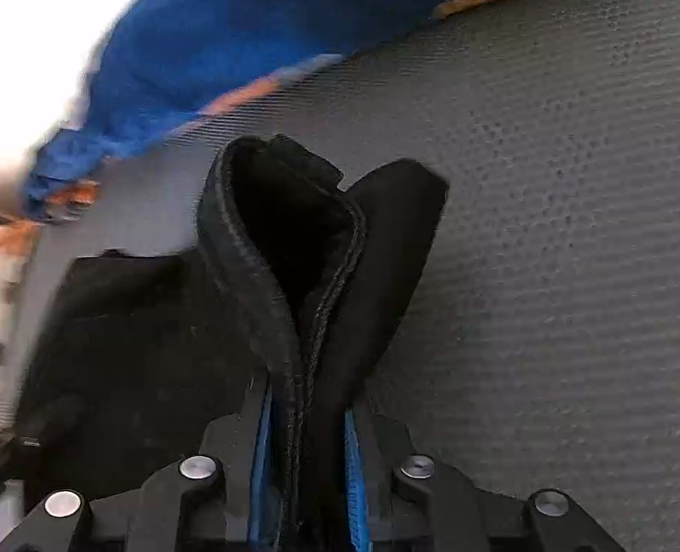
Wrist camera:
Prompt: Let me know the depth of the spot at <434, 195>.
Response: 13.5 cm

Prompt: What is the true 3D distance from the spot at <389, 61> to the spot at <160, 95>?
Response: 16.2 cm

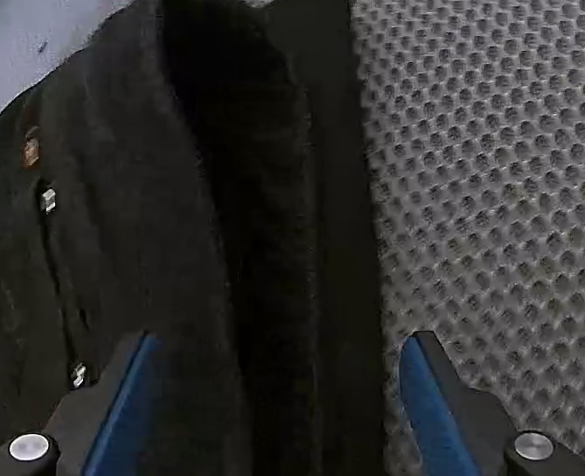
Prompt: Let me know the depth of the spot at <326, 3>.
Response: 17.5 cm

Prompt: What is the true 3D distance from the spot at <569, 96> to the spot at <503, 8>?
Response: 3.7 cm

